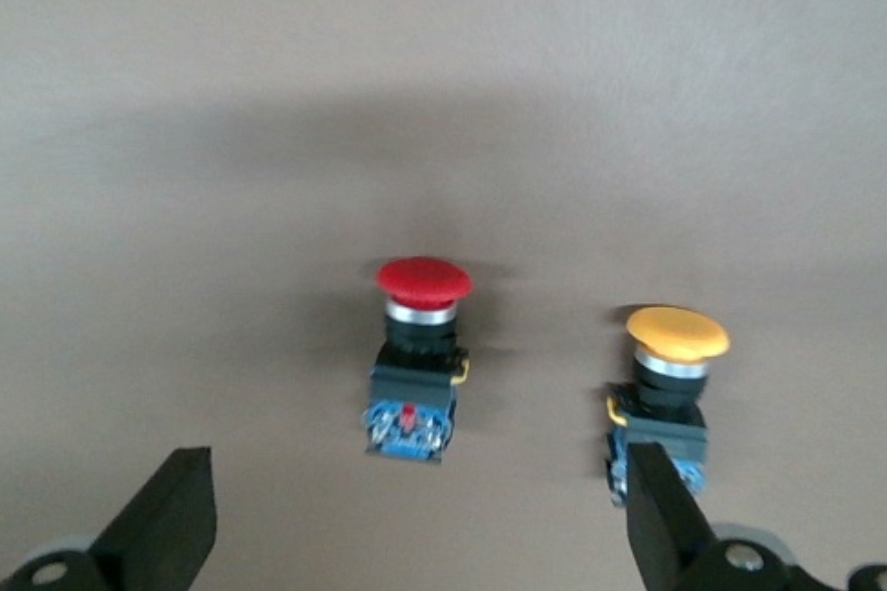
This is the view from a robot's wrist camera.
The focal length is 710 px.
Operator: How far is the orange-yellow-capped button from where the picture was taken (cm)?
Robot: The camera depth at the orange-yellow-capped button is 27.2 centimetres.
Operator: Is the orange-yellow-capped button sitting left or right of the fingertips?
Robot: To line up with the orange-yellow-capped button, the gripper must shift right.
